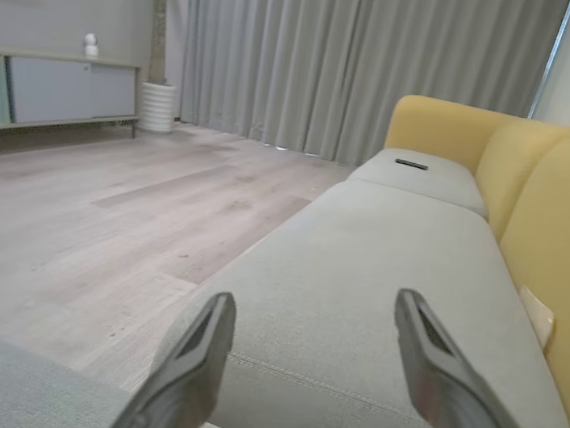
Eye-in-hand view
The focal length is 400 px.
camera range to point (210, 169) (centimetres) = 261
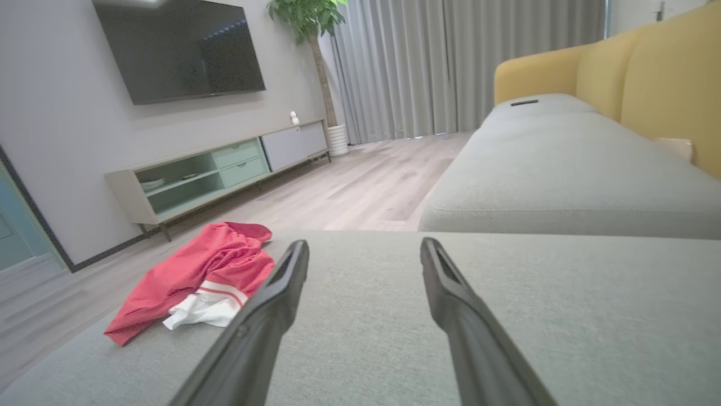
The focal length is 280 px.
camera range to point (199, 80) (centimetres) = 214
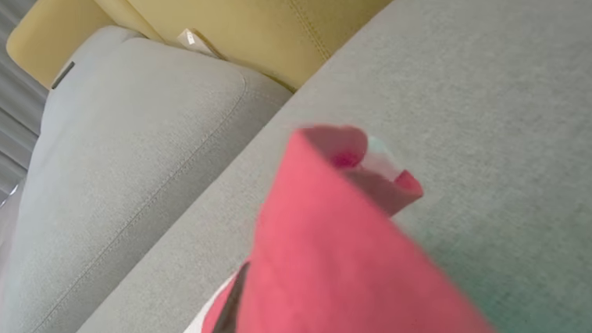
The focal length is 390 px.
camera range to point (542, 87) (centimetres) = 19
